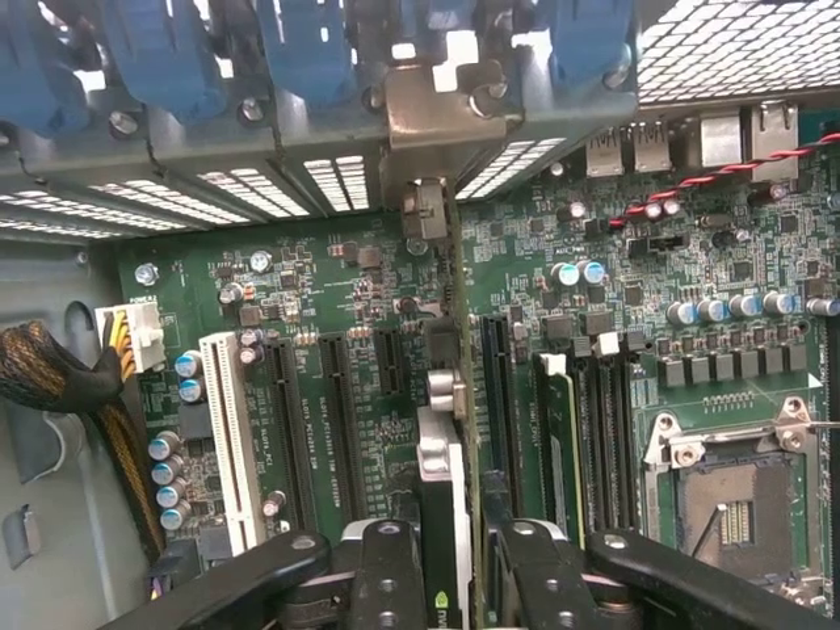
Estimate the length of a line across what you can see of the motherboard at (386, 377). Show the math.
Real size ≈ 27.7 cm
Endpoints: (142, 375), (828, 383)
Size in pixels = √((828 - 142)² + (383 - 375)²) = 686 px
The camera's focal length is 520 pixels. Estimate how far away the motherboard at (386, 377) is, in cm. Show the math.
Depth = focal length · real size / size in pixels = 520 · 27.7 / 686 = 21.0 cm
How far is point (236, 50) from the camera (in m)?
0.079
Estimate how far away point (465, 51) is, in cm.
8.4
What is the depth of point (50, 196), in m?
0.100
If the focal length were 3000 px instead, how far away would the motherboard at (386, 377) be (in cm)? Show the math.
Depth = focal length · real size / size in pixels = 3000 · 27.7 / 686 = 121.1 cm
